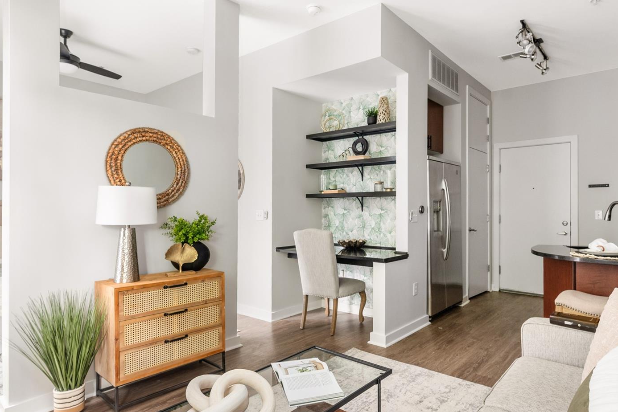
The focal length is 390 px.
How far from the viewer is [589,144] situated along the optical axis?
449cm

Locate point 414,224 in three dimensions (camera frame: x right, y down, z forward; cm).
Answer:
(100, 18, 361)

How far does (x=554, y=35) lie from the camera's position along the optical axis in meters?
3.71

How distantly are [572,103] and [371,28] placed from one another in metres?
3.04

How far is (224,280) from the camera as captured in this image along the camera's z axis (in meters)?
2.96

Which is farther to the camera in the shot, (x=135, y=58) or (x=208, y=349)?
(x=135, y=58)

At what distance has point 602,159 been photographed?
4.40m

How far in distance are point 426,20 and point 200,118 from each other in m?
2.21

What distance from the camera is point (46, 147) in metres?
2.38

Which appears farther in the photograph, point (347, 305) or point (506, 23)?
point (347, 305)

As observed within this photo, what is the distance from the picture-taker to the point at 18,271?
2.26 meters

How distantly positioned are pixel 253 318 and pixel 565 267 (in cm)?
299

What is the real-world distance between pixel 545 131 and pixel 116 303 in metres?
5.07

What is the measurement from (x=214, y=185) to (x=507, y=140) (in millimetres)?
4017

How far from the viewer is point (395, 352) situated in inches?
120

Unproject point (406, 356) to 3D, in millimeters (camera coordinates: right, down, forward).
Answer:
(769, 1180, 2957)

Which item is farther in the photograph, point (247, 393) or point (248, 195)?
point (248, 195)

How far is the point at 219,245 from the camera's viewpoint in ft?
10.6

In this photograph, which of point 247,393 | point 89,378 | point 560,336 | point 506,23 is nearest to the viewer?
point 247,393

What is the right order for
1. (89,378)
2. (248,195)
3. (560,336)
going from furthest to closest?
(248,195) > (89,378) > (560,336)

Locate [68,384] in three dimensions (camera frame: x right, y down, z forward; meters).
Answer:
(-1.33, 1.00, 2.25)

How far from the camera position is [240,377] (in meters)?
1.45

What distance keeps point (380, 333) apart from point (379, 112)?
2.28 m
